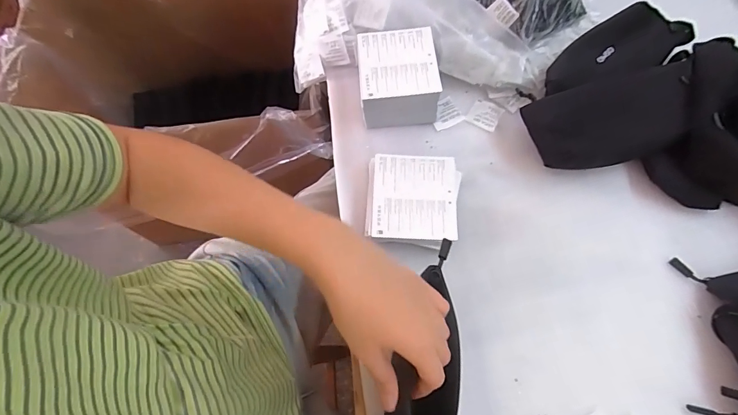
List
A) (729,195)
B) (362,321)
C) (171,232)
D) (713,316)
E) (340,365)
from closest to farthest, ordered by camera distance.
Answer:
(362,321) < (713,316) < (729,195) < (171,232) < (340,365)

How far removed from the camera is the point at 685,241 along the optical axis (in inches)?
17.28

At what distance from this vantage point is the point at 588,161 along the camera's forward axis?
45.1 cm

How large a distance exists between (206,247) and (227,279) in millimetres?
72

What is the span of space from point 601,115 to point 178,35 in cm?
105.9

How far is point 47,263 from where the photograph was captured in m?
0.26

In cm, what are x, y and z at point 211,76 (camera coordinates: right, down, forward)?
(-46.6, -38.6, 116.5)

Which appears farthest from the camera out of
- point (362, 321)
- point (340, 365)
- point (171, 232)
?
point (340, 365)

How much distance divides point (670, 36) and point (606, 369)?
40.3 centimetres

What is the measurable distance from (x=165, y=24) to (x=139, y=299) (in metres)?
0.92

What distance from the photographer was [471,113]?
1.649 ft

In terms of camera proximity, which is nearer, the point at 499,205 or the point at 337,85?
the point at 499,205

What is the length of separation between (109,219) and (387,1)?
30.31 inches

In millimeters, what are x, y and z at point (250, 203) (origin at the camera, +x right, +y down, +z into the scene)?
(-88, -3, 294)

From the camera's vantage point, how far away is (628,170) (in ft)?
1.51

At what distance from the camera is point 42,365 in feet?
0.71

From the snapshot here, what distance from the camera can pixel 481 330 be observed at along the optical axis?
0.40m

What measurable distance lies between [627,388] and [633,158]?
0.25 meters

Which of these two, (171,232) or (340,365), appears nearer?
(171,232)

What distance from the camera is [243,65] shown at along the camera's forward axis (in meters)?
1.16

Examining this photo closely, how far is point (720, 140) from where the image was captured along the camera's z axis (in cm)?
44.6

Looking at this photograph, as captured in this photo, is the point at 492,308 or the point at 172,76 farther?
the point at 172,76

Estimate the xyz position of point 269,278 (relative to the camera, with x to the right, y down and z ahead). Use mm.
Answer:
(-117, 83, 464)
